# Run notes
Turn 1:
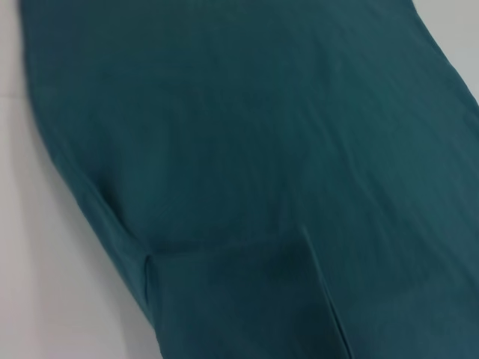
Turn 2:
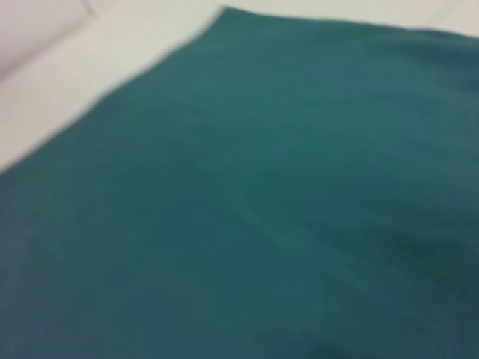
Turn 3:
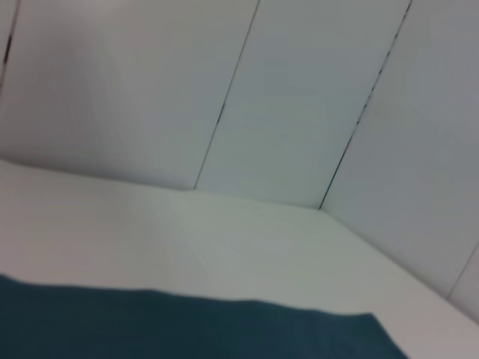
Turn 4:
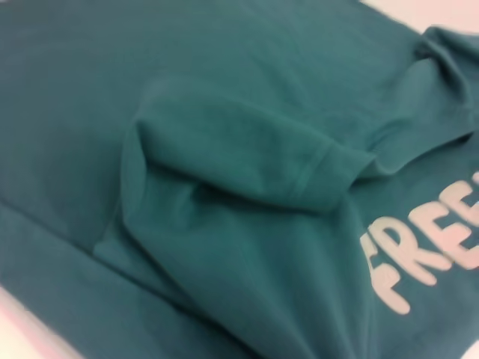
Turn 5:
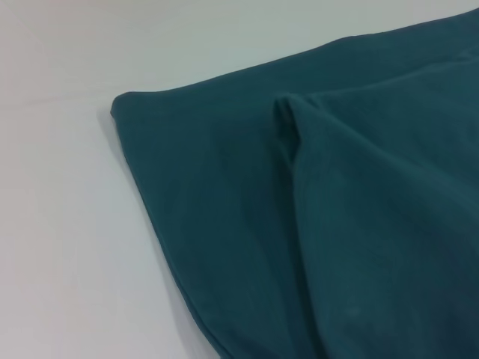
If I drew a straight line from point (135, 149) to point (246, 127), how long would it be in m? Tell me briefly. Somewhere around 0.075 m.
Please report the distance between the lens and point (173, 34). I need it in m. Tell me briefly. Maybe 0.361 m.
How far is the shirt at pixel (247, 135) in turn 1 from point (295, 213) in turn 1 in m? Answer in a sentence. My estimate is 0.074 m.
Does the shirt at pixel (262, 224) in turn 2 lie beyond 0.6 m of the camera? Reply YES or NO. NO.
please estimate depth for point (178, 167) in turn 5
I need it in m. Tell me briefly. 0.288 m, roughly.
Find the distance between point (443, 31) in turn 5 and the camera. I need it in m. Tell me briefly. 0.366 m.
